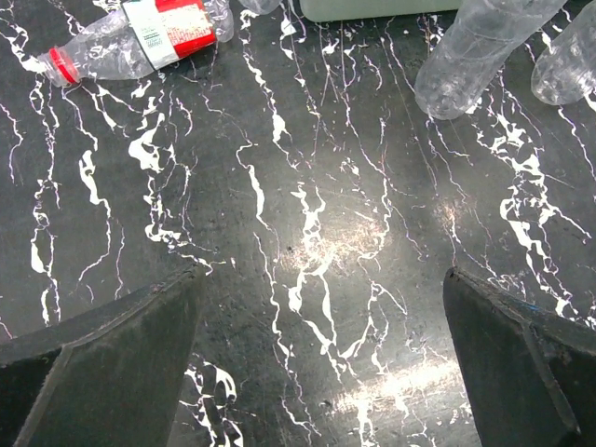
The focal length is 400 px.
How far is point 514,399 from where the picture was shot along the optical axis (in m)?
0.090

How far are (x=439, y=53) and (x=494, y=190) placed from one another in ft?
0.455

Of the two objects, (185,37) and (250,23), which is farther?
(250,23)

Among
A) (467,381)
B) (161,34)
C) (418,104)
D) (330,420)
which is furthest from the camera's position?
(418,104)

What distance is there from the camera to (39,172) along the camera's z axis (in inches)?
14.99

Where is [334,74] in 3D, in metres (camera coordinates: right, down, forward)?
(0.037, -0.148, 0.400)

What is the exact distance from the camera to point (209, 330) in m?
0.348

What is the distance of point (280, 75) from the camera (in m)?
0.400

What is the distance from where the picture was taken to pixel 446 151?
381 mm

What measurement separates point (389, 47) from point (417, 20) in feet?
0.150

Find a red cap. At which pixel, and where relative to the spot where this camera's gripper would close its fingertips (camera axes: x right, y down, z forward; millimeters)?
(61, 65), offset (-215, -157, 218)

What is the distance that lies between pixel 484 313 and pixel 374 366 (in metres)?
0.252

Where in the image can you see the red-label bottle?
[160,28]

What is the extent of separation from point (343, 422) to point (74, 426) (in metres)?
0.293

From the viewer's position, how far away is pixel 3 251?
365 millimetres

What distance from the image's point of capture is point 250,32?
411 mm

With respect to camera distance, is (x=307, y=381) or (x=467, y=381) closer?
(x=467, y=381)

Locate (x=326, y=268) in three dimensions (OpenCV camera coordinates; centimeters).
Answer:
(2.6, 4.0, 35.8)

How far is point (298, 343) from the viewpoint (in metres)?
0.344
